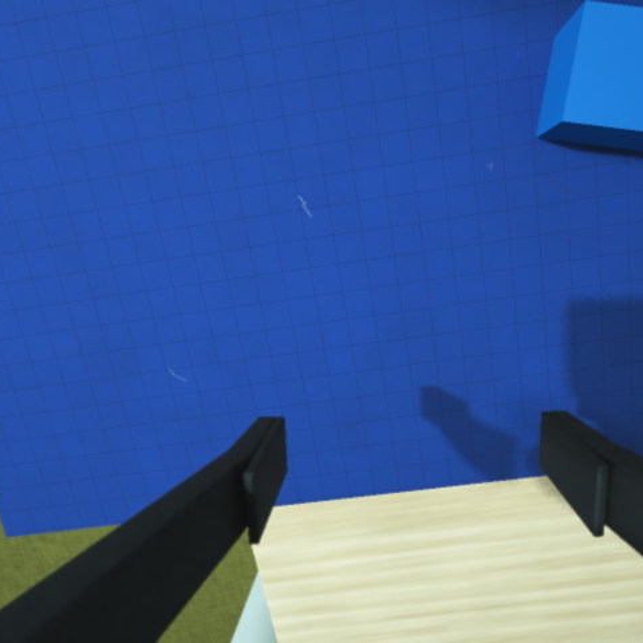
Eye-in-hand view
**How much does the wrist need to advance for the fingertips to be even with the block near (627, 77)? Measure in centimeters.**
7.4 cm.

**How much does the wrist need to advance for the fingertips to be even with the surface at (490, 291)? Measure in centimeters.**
11.1 cm.

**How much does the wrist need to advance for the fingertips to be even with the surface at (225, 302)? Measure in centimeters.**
11.6 cm.

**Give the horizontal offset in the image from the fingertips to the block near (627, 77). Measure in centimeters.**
Right 9.2 cm.

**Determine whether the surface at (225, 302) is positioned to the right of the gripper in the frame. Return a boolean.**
False

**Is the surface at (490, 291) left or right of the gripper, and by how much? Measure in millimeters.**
Right 51 mm.

